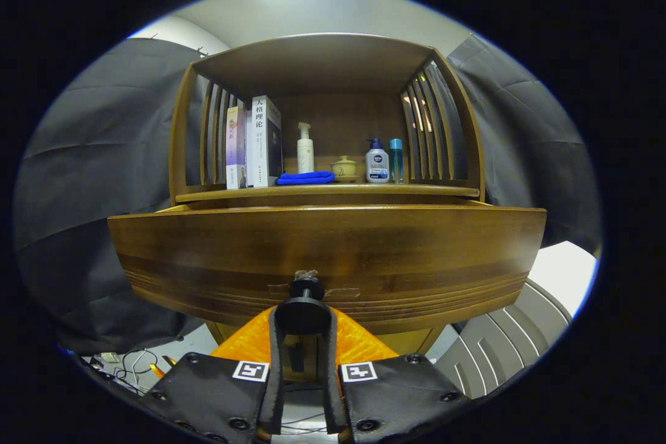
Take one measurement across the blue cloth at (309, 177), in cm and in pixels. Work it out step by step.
Actual span ≈ 13.0 cm
Edge pixels: (277, 179), (334, 176)
Span in pixels = √((334 - 277)² + (179 - 176)²) = 57 px
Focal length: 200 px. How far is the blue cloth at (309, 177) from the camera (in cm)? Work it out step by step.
Depth = focal length × actual span / span in pixels = 200 × 13.0 / 57 = 45.6 cm
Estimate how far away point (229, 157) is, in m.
0.410
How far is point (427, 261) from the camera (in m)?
0.142
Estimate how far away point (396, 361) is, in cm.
6.3
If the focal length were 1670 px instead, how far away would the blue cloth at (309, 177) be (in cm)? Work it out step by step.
Depth = focal length × actual span / span in pixels = 1670 × 13.0 / 57 = 380.9 cm
